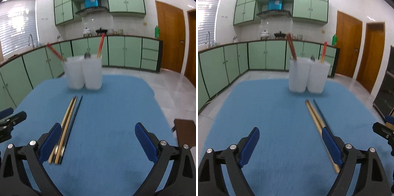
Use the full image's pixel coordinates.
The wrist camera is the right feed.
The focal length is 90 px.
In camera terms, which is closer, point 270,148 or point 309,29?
point 270,148

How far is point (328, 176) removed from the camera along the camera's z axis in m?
0.120

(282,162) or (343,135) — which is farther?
(343,135)

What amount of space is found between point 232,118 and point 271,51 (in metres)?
1.964

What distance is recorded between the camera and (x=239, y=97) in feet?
0.952

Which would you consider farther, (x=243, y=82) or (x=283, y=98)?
(x=243, y=82)

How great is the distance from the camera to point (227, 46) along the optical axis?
3.398 ft

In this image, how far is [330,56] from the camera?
5.915 feet

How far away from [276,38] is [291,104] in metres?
2.205

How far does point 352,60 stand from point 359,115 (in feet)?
8.978

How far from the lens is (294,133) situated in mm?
202

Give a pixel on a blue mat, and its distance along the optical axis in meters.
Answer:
(275, 120), 0.228 meters

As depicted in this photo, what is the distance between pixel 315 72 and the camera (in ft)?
1.023

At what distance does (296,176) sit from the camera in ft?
0.392

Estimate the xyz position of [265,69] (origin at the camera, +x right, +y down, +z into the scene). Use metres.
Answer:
(-0.707, -0.685, 2.042)

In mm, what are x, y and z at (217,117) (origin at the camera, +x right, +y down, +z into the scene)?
(-232, 54, 198)

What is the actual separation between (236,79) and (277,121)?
186.4 centimetres

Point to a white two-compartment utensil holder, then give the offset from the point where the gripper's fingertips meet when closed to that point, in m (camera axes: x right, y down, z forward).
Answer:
(306, 74), offset (0.045, -0.123, 0.187)

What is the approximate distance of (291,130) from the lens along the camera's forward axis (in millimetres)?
209
